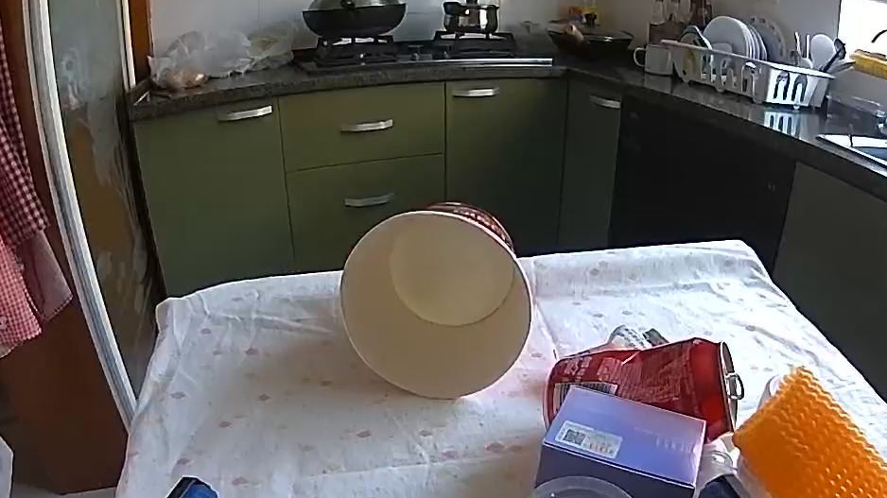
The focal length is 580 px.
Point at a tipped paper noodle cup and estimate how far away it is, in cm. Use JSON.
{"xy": [436, 313], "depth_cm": 39.5}
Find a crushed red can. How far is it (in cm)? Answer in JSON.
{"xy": [643, 369], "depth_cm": 32.4}
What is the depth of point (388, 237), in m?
0.38
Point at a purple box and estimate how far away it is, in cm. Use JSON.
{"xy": [619, 464], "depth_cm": 25.5}
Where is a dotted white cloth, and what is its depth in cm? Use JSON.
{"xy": [303, 488], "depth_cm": 34.4}
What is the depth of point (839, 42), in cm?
116.5
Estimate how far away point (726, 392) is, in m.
0.29
